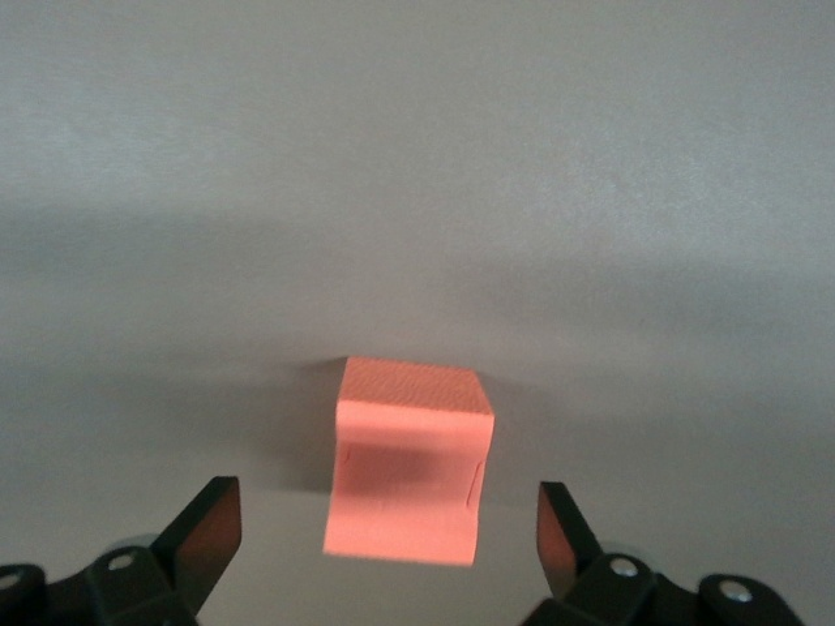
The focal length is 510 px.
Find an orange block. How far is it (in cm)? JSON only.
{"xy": [412, 423], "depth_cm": 17.7}
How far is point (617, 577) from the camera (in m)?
0.102
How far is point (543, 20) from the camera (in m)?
0.209
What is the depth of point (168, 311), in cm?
22.6
